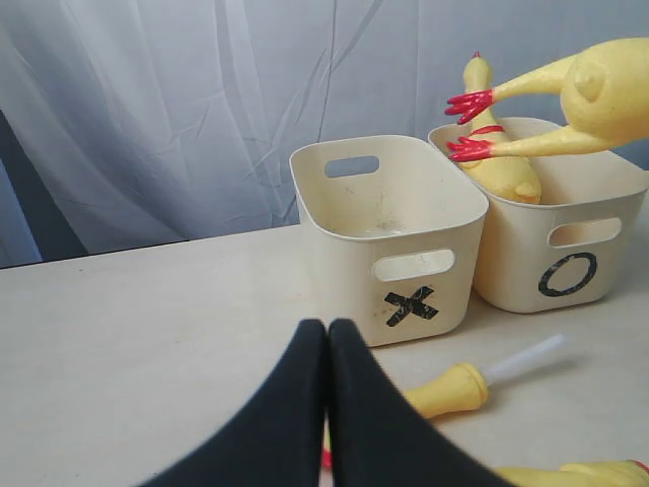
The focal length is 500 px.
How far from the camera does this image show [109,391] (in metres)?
0.494

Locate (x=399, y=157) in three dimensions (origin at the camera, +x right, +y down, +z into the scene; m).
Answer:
(0.100, -0.083, 0.659)

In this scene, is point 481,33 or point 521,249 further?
point 481,33

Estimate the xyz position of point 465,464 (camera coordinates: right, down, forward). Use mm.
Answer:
(18, 31, 64)

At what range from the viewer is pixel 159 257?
2.282ft

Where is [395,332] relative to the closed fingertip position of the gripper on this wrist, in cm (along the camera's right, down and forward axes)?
(7.2, 8.2, 38.7)

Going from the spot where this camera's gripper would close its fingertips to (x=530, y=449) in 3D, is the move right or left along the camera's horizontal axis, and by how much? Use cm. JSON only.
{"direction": "right", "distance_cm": 16.9}

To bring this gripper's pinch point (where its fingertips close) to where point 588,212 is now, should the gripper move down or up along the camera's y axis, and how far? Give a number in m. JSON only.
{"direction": "up", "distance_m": 0.039}

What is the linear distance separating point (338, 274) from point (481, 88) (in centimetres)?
35.0

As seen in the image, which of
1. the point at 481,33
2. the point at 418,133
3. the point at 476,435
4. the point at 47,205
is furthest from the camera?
the point at 47,205

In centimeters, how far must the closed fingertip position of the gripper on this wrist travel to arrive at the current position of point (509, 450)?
36.8

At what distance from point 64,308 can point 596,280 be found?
61.2 cm

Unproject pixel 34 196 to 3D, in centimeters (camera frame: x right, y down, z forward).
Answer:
(-52.9, -4.4, 92.6)

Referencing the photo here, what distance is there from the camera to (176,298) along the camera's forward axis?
0.611 metres

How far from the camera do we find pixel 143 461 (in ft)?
1.395

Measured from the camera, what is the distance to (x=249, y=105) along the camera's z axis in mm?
805

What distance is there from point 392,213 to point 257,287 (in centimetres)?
21.8

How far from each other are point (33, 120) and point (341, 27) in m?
0.523

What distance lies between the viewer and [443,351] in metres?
0.514

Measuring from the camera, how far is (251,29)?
746mm

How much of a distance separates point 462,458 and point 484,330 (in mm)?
504

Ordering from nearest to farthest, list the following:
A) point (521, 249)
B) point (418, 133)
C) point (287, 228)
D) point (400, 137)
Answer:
1. point (521, 249)
2. point (400, 137)
3. point (287, 228)
4. point (418, 133)

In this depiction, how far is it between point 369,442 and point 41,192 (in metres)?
1.003

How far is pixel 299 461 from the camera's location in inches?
2.49

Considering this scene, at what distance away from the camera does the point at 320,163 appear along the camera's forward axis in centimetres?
64.8

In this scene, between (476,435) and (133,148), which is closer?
(476,435)

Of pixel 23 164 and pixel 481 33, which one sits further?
pixel 23 164
